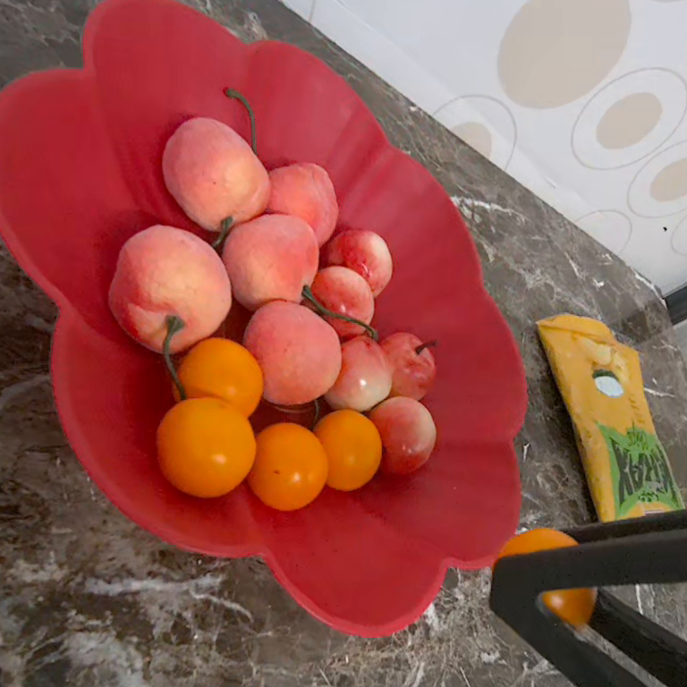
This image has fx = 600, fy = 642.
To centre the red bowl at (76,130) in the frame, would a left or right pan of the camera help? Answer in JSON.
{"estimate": "left"}
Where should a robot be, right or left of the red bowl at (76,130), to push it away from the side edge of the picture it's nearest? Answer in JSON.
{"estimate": "left"}
